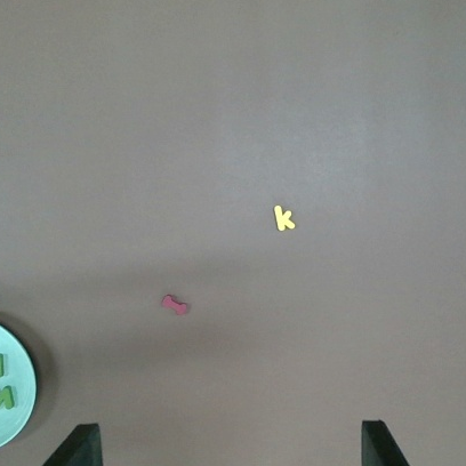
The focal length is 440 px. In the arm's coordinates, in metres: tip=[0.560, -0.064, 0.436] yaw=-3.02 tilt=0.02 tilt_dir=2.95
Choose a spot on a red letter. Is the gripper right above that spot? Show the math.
Red letter: at (175, 305)
Spot straight below the gripper: (244, 272)
Offset right in the picture: about -0.094 m
Offset up in the picture: about -0.042 m
Picture right, in the arm's axes = (cos(yaw), sin(yaw)) = (cos(-3.02), sin(-3.02)) = (-0.993, -0.121)
Picture up, in the arm's axes = (-sin(yaw), cos(yaw)) = (0.121, -0.993)
Move = offset right * picture right + offset up * picture up = -0.094 * (-0.993, -0.121) + (-0.042) * (0.121, -0.993) = (0.088, 0.053) m
Goal = tip + move = (0.560, -0.064) + (0.088, 0.053) = (0.648, -0.011) m
Length of the move = sqrt(0.088^2 + 0.053^2) = 0.103 m
Lined up (within 0.02 m)? 0.103 >= 0.02, so no
